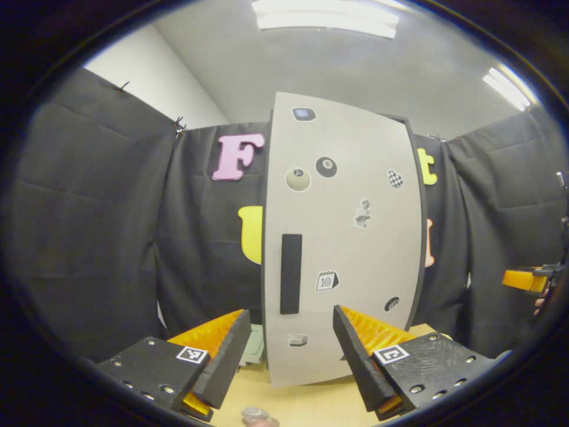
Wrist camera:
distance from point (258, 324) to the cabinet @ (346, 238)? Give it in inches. 31.8
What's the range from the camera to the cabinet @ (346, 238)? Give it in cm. 41.6
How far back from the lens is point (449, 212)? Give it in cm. 70.9
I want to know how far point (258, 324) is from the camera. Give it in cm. 85.6
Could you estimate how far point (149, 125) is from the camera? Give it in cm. 88.5
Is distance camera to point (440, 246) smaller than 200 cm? yes
